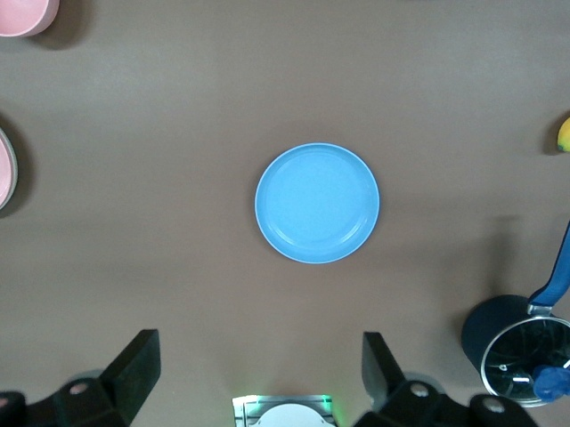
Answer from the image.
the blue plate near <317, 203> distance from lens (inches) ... 22
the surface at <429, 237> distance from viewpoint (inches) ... 23
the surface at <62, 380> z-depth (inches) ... 27
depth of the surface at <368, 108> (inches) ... 21
